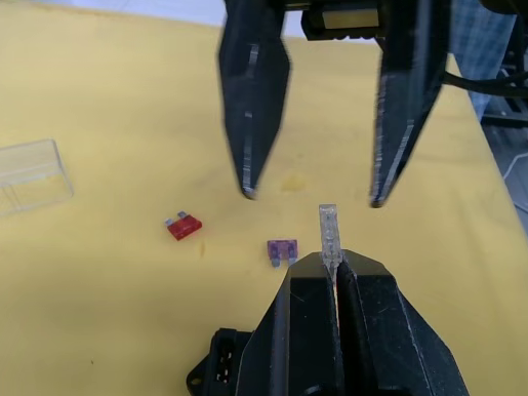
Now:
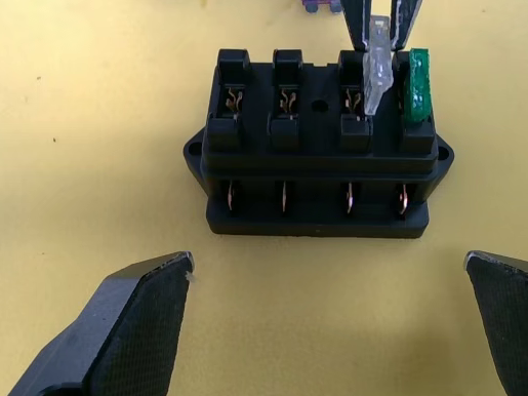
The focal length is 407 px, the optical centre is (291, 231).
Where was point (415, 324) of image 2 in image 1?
out of view
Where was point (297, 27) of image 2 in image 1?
[266, 277]
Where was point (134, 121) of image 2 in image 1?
[150, 349]
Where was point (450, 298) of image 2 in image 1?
out of view
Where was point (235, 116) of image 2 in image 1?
[228, 379]
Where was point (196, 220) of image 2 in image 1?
out of view
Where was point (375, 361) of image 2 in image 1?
out of view
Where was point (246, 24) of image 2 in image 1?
[231, 272]
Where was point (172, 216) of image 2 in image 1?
out of view
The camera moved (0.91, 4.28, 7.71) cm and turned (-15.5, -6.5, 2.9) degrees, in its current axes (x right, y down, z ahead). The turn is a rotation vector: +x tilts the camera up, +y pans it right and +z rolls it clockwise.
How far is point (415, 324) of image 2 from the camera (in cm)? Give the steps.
In image 1: out of view, so can't triangulate
Depth ~ 10.4 cm
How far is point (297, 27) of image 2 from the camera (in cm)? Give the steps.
In image 1: (266, 277)
Lens distortion: small
Corrected for the turn = (266, 277) rotated by (15.5, 6.5, -2.9) degrees = (312, 166)
Disparity in y = 166 - 27 = 139 px
Pixels from centre = 166 - 231 = -65 px
Depth = (focal length * move down - pixels from centre * move ahead) / disparity = (407 * 4.28 - (-65) * 7.71) / 139 = (1741.96 - (-501.15)) / 139 = 2243.11 / 139 = 16.1 cm
